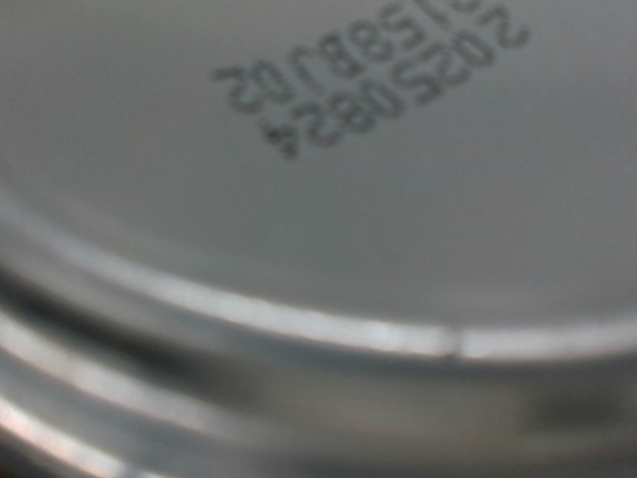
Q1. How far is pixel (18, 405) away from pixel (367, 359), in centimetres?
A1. I get 9.0 centimetres.

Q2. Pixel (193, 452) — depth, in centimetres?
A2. Looks like 17.5 centimetres.

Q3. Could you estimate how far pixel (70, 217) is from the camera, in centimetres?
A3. 21.6 centimetres from the camera.

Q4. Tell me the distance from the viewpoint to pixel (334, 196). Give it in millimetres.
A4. The camera is 232 millimetres from pixel (334, 196).

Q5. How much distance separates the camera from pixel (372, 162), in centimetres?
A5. It's roughly 24.2 centimetres from the lens.

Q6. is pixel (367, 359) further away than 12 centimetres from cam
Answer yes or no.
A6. Yes.

